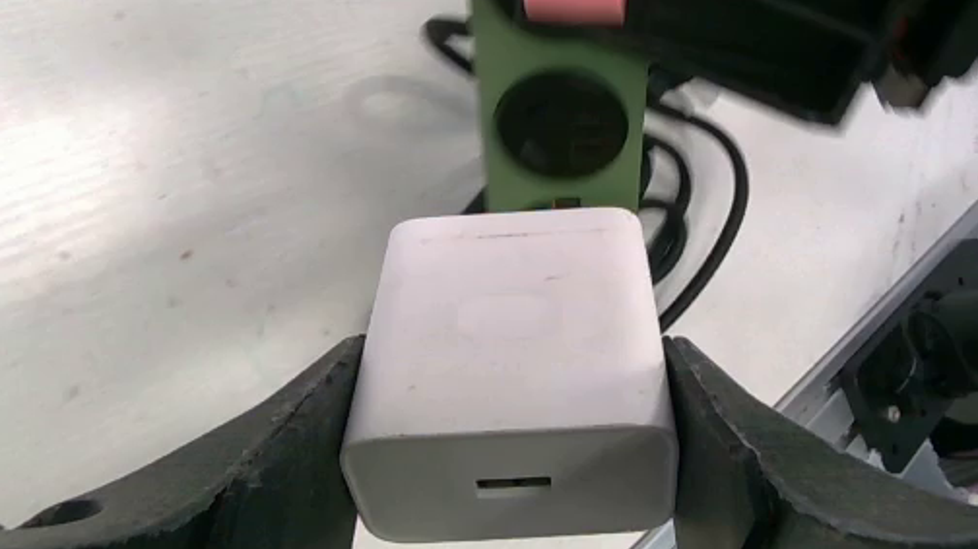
Query: Measure the width of the white adapter from the image. (in meters)
Result: 0.050 m.
Query: If I'm looking through this camera, how far away is the white adapter? (in meters)
Result: 0.116 m.
